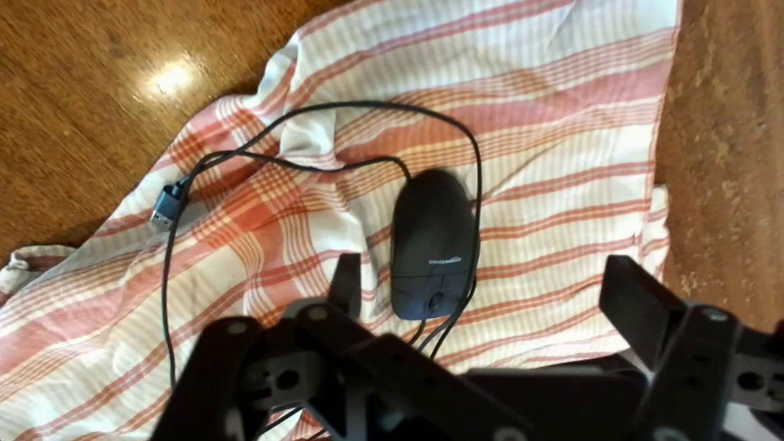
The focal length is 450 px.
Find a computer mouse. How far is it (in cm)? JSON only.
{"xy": [431, 265], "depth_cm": 28.6}
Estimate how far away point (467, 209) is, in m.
0.29
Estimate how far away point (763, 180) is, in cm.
35.9
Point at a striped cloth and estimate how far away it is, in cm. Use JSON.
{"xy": [546, 69], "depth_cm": 25.9}
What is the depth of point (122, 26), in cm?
22.5
